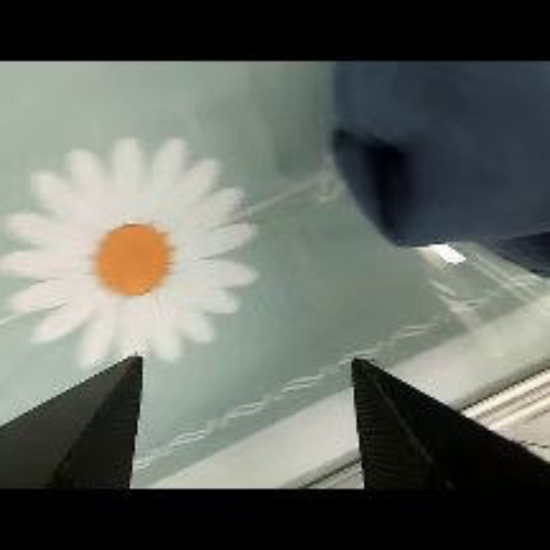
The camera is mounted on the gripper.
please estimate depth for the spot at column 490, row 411 0.399 metres.
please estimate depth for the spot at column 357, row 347 0.354 metres.
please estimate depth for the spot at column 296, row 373 0.349 metres.
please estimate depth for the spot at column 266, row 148 0.295 metres.
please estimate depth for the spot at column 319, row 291 0.332 metres.
